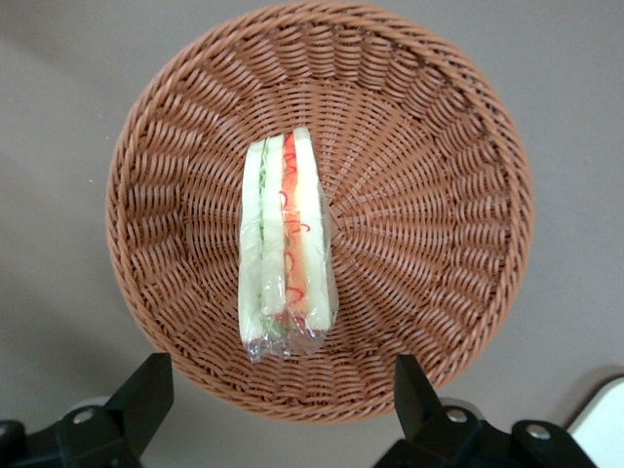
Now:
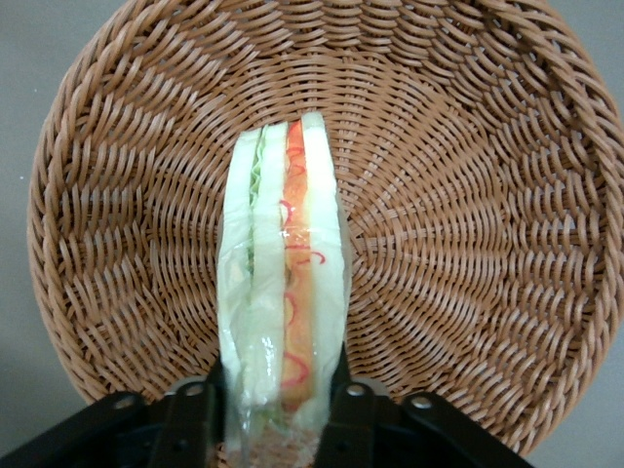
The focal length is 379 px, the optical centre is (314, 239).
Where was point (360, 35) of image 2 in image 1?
[335, 69]
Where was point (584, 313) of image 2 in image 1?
[500, 266]
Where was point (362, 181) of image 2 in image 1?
[340, 176]
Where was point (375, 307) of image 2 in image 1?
[354, 269]
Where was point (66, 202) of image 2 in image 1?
[131, 196]
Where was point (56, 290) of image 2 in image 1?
[125, 257]
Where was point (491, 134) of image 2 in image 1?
[436, 137]
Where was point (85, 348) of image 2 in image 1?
[145, 300]
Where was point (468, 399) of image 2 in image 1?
[425, 335]
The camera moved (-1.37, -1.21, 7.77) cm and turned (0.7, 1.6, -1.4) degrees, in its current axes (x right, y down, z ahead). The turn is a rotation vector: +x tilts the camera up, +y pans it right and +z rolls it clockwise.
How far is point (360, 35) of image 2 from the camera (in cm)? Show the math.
Match in image 1: (335, 69)
Lens distortion: small
Corrected for the turn = (335, 69) rotated by (-0.7, -1.6, 1.4) degrees = (328, 75)
Parallax in y = 75 - 35 = 40 px
Pixels from centre = 75 - 239 = -164 px
Depth = (focal length · move down - pixels from centre · move ahead) / parallax = (379 · (-1.21) - (-164) · 7.77) / 40 = (-458.59 - (-1274.28)) / 40 = 815.69 / 40 = 20.4 cm
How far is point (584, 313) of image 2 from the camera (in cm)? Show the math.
Match in image 1: (500, 266)
Lens distortion: small
Corrected for the turn = (500, 266) rotated by (-0.7, -1.6, 1.4) degrees = (486, 275)
Parallax in x = 486 - 584 = -98 px
Pixels from centre = 486 - 314 = 172 px
Depth = (focal length · move right - pixels from centre · move ahead) / parallax = (379 · (-1.37) - 172 · 7.77) / (-98) = (-519.23 - 1336.44) / (-98) = -1855.67 / (-98) = 18.9 cm
